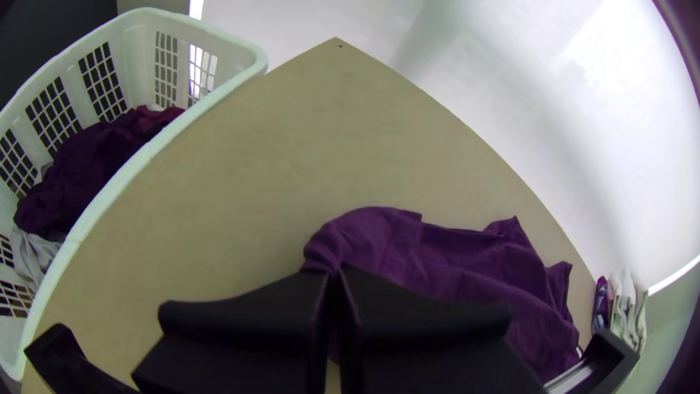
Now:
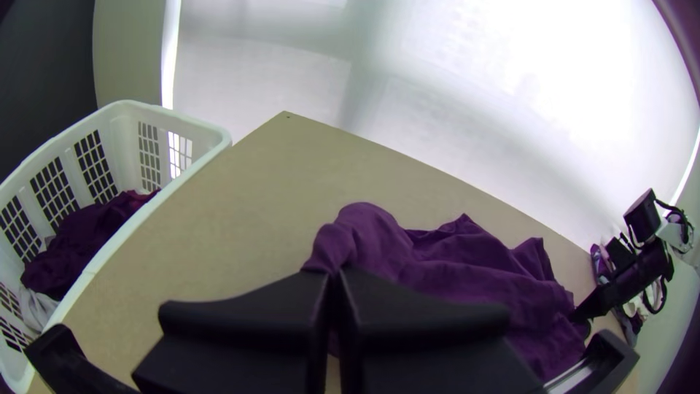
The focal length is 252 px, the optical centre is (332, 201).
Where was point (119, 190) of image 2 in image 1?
[129, 106]
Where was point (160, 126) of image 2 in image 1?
[181, 38]
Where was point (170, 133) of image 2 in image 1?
[193, 47]
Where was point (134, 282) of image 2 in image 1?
[124, 260]
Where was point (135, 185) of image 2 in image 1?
[147, 100]
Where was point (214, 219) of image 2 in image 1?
[233, 177]
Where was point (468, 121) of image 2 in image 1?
[536, 110]
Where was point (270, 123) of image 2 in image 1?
[317, 50]
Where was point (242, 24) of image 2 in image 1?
out of view
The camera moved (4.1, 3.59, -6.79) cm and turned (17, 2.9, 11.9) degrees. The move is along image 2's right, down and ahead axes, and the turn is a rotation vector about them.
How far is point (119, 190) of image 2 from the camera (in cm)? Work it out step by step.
In image 1: (129, 106)
Lens distortion: too large to triangulate
Estimated depth: about 50.2 cm
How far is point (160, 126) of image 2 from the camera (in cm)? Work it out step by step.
In image 1: (181, 38)
Lens distortion: too large to triangulate
Estimated depth: about 43.1 cm
